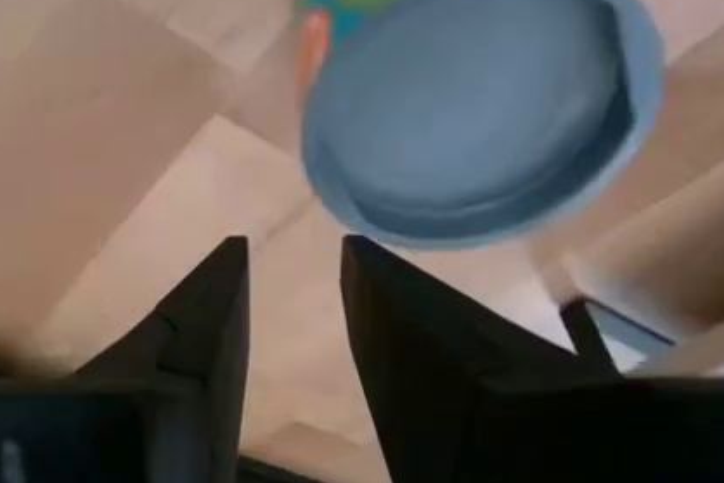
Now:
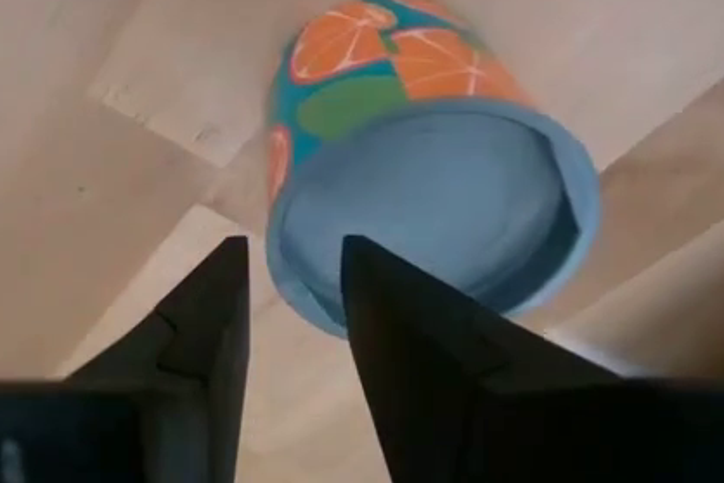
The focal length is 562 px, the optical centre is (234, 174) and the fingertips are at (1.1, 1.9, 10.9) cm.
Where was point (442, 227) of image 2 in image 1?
[481, 121]
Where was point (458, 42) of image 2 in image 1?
out of view
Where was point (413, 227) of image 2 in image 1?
[450, 122]
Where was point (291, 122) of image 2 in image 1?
[330, 3]
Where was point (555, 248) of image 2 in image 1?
[604, 143]
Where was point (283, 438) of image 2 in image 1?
[295, 363]
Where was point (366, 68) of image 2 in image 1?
out of view
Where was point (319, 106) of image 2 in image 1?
out of view
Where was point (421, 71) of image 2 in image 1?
out of view
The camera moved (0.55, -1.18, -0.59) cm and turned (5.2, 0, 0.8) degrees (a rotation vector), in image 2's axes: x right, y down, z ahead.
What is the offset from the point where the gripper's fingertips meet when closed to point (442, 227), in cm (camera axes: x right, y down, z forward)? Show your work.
Same point in image 1: (481, 121)
Lens distortion: small
Corrected for the turn = (481, 121) rotated by (-5.2, 0, -0.8) degrees = (479, 169)
Disparity in y = 169 - 227 = -58 px
Pixels from centre = 169 - 174 = -5 px
Depth = (focal length * move down - pixels from centre * move ahead) / disparity = (562 * (-1.18) - (-5) * (-0.59)) / (-58) = (-663.16 - 2.95) / (-58) = -666.11 / (-58) = 11.5 cm
Right of the camera = (x - centre x) * depth / focal length = (442 - 234) * 11.5 / 562 = 4.3 cm
Down from the camera = (y - centre y) * depth / focal length = (227 - 174) * 11.5 / 562 = 1.1 cm
From the fingertips = (right, down, depth) - fingertips = (4.3, 1.1, 11.5) - (1.1, 1.9, 10.9) = (3.2, -0.8, 0.6) cm
Would closing now pinch that exact spot? maybe
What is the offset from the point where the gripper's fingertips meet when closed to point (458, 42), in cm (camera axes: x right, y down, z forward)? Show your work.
Same point in image 1: out of view, so can't triangulate
Depth ≈ 11.5 cm
Right of the camera = (x - centre x) * depth / focal length = (458 - 234) * 11.5 / 562 = 4.6 cm
Down from the camera = (y - centre y) * depth / focal length = (42 - 174) * 11.5 / 562 = -2.7 cm
From the fingertips = (right, down, depth) - fingertips = (4.6, -2.7, 11.5) - (1.1, 1.9, 10.9) = (3.5, -4.6, 0.6) cm
Would closing now pinch that exact spot? no
